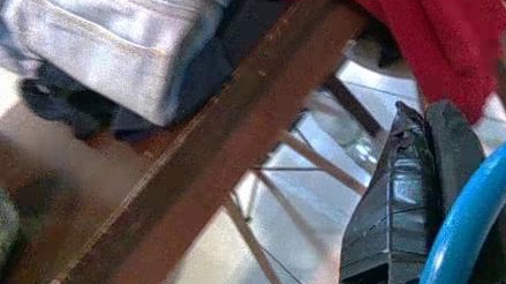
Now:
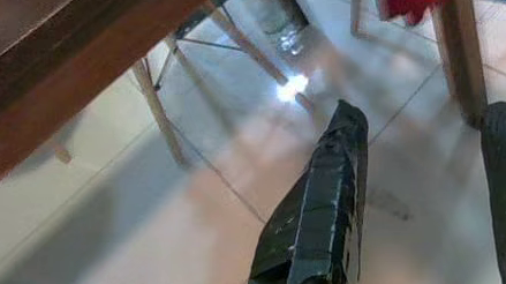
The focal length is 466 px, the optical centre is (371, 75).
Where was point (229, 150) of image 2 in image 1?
[325, 272]
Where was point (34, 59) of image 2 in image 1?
[120, 242]
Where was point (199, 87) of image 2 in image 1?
[287, 210]
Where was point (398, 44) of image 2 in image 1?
hidden
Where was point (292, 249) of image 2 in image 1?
on the gripper
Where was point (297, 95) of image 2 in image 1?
hidden
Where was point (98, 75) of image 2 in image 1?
[179, 243]
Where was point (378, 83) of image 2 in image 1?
hidden
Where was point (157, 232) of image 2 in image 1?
out of view
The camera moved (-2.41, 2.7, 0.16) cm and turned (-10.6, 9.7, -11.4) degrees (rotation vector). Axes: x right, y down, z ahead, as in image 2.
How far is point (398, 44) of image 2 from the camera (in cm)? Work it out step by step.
In image 1: hidden, so can't triangulate
Depth by eye ≈ 103.5 cm
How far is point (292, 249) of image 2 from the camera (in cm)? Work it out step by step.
In image 1: it moves with the camera, so can't triangulate
Depth by eye ≈ 6.4 cm
